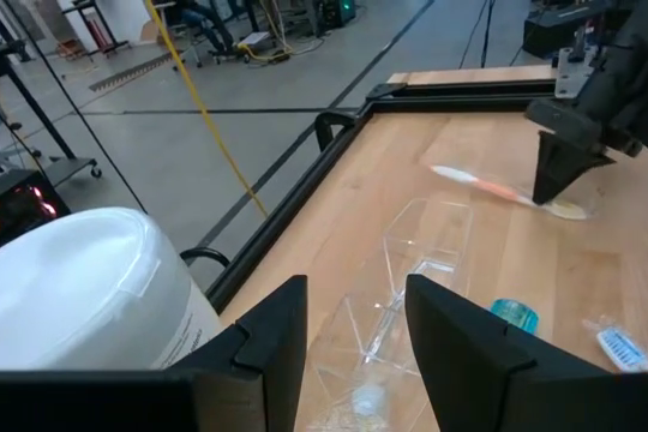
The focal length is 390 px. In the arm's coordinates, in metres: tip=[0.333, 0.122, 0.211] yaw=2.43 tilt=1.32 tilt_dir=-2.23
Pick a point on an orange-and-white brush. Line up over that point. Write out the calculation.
Orange-and-white brush: at (496, 190)
Where the gripper would land: below the picture
Error right in the picture ~ 0.159 m
Error up in the picture ~ 0.315 m
Picture right, in the arm's axes = (cos(yaw), sin(yaw)) = (cos(2.43), sin(2.43)) = (-0.757, 0.653)
Picture up, in the arm's axes = (-sin(yaw), cos(yaw)) = (-0.653, -0.757)
Move = error right * picture right + error up * picture up = 0.159 * (-0.757, 0.653) + 0.315 * (-0.653, -0.757) = (-0.326, -0.135) m
New position = tip + move = (0.333, 0.122) + (-0.326, -0.135) = (0.007, -0.013) m
Distance to move = sqrt((-0.326)**2 + (-0.135)**2) = 0.353 m
Lined up to begin with (within 0.02 m)? 0.353 >= 0.02, so no
